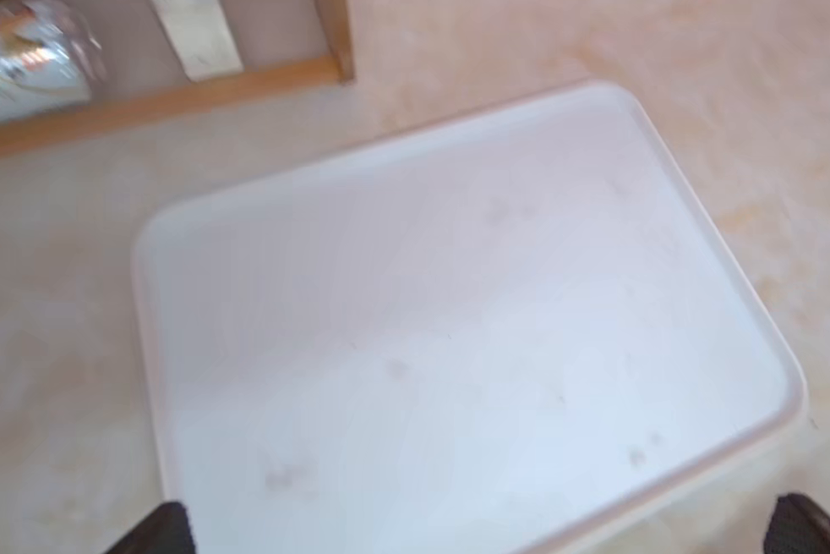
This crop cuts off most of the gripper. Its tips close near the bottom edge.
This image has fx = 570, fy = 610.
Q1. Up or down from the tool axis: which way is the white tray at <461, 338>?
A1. down

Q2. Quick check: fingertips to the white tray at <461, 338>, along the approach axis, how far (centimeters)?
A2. 22.4 centimeters

